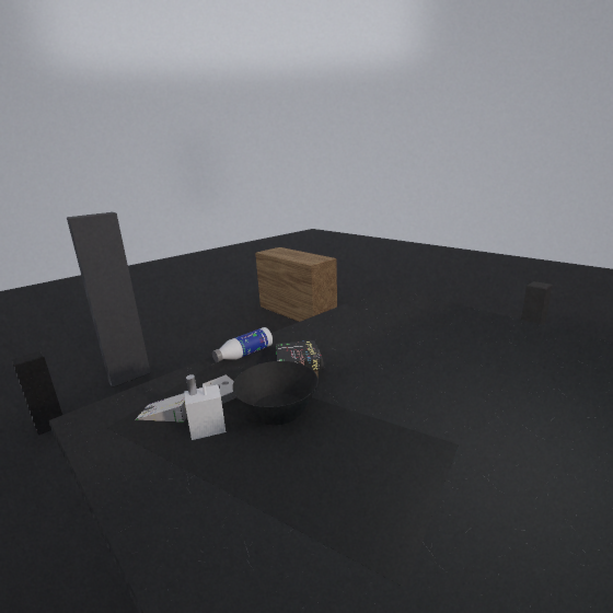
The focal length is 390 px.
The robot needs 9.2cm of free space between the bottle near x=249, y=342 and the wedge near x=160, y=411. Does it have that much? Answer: yes
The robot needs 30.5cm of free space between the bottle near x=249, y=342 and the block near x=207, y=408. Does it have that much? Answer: no
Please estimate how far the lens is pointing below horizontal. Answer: 21°
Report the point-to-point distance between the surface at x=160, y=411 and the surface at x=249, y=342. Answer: 29.1cm
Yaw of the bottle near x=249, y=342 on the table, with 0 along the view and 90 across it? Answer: 49°
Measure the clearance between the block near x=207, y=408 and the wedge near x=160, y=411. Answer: 2.0cm
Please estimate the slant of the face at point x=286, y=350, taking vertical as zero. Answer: 80°
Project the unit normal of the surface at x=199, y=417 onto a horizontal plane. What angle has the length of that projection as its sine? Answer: 90°
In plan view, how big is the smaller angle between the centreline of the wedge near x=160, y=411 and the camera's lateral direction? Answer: 8°
